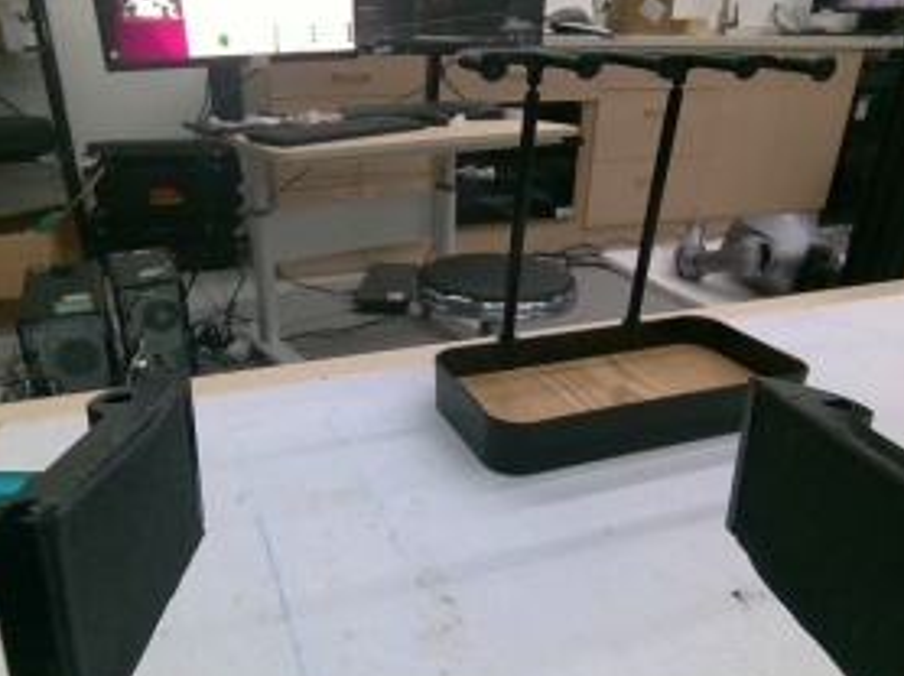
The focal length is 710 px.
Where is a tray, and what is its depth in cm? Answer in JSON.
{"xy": [606, 372], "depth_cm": 44.4}
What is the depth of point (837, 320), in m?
0.549
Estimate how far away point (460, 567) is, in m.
0.297
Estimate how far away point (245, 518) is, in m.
0.329
